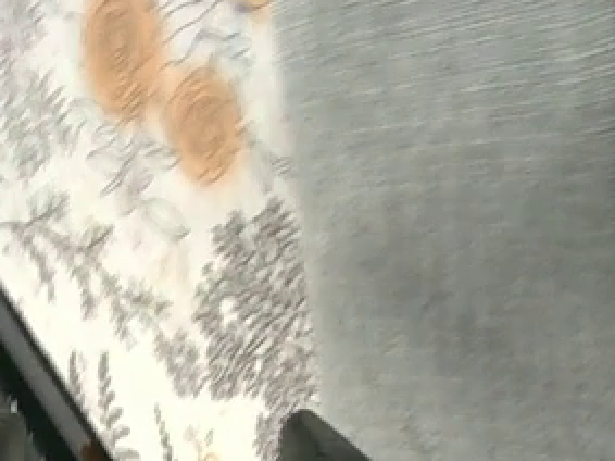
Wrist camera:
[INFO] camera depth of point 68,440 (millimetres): 311
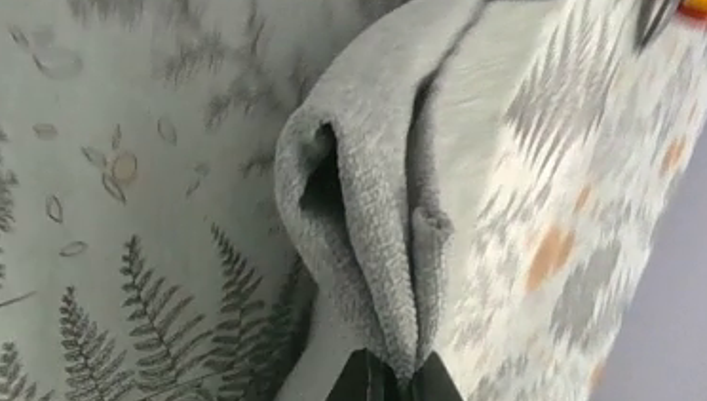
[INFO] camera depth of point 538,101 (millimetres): 398
